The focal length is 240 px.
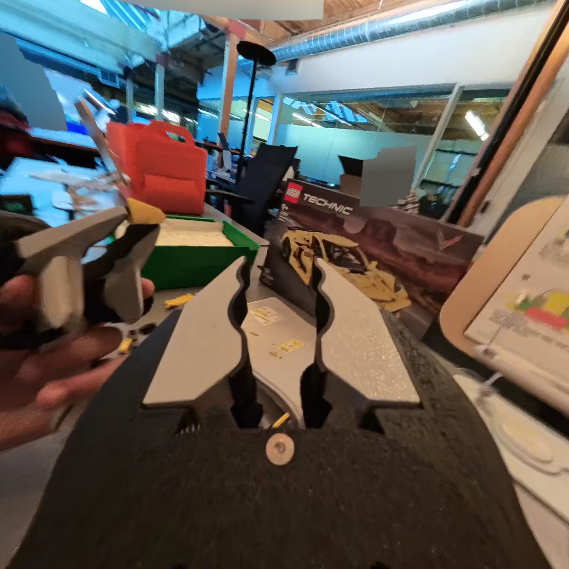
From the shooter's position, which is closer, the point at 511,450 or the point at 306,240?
the point at 511,450

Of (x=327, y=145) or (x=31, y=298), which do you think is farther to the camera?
(x=327, y=145)

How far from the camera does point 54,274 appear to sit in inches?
5.37

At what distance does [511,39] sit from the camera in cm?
263.1

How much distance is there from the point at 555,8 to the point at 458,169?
1.803 metres

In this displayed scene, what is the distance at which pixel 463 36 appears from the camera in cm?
293.7

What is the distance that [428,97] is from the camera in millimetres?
3408

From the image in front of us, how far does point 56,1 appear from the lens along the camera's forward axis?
152.91 inches

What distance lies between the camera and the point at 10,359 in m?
0.155

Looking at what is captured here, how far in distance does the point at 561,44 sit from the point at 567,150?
1439 mm

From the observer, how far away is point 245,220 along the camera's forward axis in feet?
4.309

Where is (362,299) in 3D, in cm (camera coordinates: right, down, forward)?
(3.2, 0.6, 9.9)

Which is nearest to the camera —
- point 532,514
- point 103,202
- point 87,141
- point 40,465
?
point 40,465

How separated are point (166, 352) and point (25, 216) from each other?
0.254 meters

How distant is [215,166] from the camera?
13.150 ft

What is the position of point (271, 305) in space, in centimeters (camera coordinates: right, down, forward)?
(-3.0, 4.7, 53.8)

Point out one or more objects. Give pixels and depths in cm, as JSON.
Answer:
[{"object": "counter", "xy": [256, 290], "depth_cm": 59.2}]

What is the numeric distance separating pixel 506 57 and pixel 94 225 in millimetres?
4421
